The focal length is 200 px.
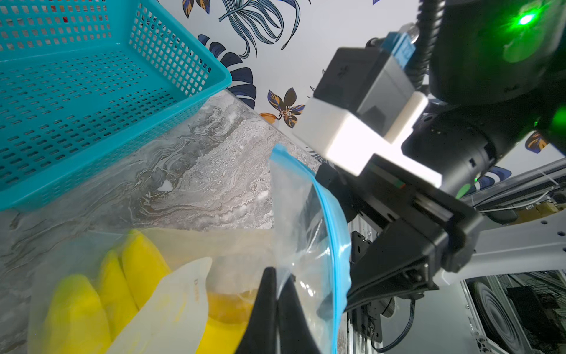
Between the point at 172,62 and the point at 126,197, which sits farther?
the point at 172,62

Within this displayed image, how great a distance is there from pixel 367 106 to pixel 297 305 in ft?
0.264

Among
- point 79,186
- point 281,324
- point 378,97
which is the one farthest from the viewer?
point 79,186

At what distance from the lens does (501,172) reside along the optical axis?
0.527 metres

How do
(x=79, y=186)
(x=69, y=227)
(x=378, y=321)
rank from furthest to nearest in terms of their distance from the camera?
(x=378, y=321) → (x=79, y=186) → (x=69, y=227)

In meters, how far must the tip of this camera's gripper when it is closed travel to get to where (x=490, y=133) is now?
0.182

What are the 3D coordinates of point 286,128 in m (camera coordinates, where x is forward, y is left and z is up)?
(0.630, -0.025, 0.115)

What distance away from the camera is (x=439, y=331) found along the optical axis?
19.91 inches

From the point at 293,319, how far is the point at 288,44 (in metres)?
0.529

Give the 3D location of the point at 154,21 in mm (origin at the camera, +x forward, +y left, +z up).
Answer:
(369, 232, 255)

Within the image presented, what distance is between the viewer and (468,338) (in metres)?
0.562

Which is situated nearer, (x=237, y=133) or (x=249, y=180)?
(x=249, y=180)

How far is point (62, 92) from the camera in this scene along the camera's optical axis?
0.295 meters

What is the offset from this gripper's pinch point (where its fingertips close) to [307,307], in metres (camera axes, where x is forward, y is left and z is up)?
(0.003, -0.014, -0.015)

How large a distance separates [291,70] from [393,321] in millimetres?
593

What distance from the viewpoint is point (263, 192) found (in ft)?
1.369

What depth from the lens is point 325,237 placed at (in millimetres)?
97

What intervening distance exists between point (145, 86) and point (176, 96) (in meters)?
0.055

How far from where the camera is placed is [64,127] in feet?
0.896

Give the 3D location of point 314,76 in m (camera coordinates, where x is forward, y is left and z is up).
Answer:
(0.509, -0.090, 0.219)

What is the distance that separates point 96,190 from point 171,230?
106 mm

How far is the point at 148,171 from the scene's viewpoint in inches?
12.15

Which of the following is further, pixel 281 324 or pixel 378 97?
pixel 378 97

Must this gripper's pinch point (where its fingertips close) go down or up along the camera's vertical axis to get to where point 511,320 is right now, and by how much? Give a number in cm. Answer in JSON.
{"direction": "down", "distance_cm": 65.7}

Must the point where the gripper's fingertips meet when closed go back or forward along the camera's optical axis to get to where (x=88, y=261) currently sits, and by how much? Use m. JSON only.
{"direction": "forward", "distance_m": 0.129}

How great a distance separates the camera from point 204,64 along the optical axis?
380mm

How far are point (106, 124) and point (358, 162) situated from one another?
14.83 inches
